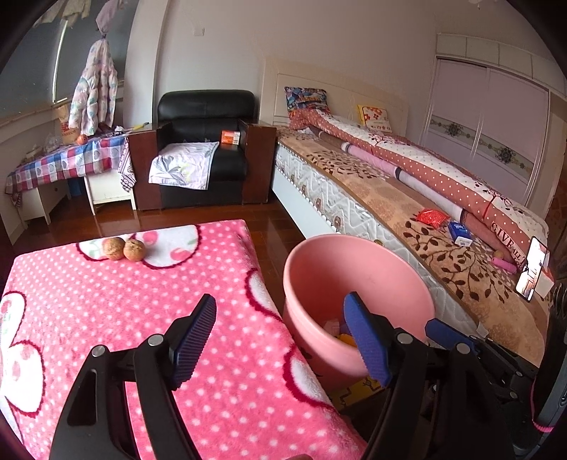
For the log: distance between pixel (x=224, y=159) and pixel (x=421, y=134) in inches? A rough figure will do. My estimate is 105 inches.
what depth is pixel (x=427, y=167) at
Give it in inches. A rough figure will do. Maybe 24 inches.
Is pixel (x=164, y=247) less than 20 inches away from where the picture was taken? Yes
Is pixel (x=224, y=159) in excess of 100 inches from the lens? No
does pixel (x=262, y=374) sit further than 20 inches away from the lens No
Find the distance between pixel (x=276, y=424) and the camera. Give it in inches. A rough figure will do. Maybe 6 inches.
quick q: pixel (x=176, y=84) farther from cam than pixel (x=421, y=134)? No
